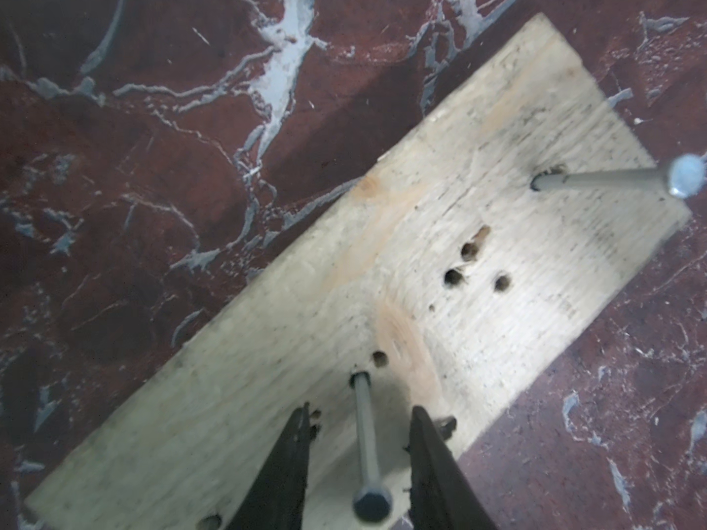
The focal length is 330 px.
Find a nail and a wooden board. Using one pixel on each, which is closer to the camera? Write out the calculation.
Nail: at (680, 175), depth ≈ 5.8 cm
Wooden board: at (354, 294), depth ≈ 9.8 cm
Compare the depths: 5.8 < 9.8
Closer: nail
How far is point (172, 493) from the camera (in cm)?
9.4
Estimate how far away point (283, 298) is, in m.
0.10
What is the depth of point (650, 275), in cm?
14.8
